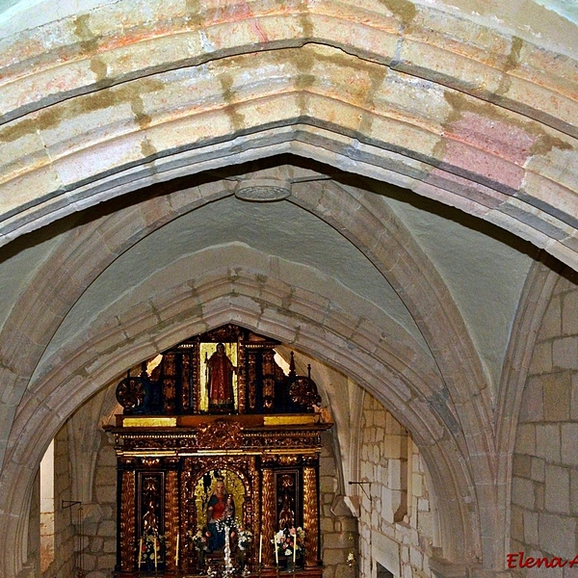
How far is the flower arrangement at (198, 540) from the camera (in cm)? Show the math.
Edges: (204, 526), (204, 553)
Actual span ≈ 26.4 cm
Apparent span = 553 − 526 = 27 px
Focal length ≈ 960 px
Distance = focal length × actual span / apparent span = 960 × 26.4 / 27 = 938.7 cm
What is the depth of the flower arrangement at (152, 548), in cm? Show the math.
Edges: (150, 531), (150, 570)
Actual span ≈ 39.4 cm
Apparent span = 570 − 531 = 39 px
Distance = focal length × actual span / apparent span = 960 × 39.4 / 39 = 969.8 cm
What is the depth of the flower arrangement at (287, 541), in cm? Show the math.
Edges: (292, 526), (292, 561)
Actual span ≈ 35.0 cm
Apparent span = 561 − 526 = 35 px
Distance = focal length × actual span / apparent span = 960 × 35.0 / 35 = 960.0 cm
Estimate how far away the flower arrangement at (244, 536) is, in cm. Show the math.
Edges: (241, 525), (241, 550)
Actual span ≈ 25.3 cm
Apparent span = 550 − 525 = 25 px
Distance = focal length × actual span / apparent span = 960 × 25.3 / 25 = 971.5 cm
